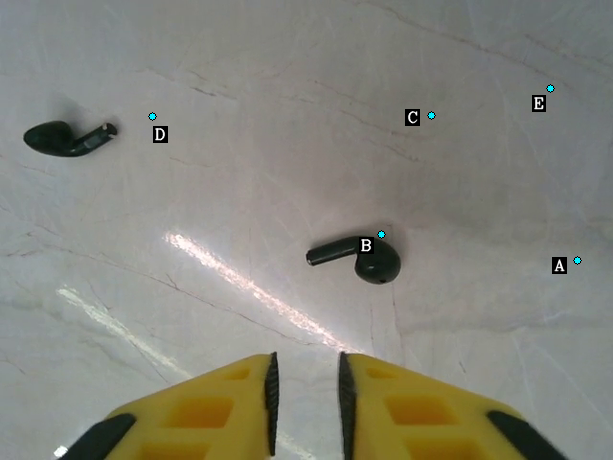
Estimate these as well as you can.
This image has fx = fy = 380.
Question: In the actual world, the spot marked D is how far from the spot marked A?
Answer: 15.4 centimetres

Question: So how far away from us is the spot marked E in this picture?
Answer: 10.8 centimetres

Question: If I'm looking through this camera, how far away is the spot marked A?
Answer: 11.9 centimetres

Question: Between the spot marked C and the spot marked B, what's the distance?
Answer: 4.2 centimetres

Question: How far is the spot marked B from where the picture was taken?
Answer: 13.2 centimetres

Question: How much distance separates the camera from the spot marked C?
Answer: 11.7 centimetres

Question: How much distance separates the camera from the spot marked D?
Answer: 14.0 centimetres

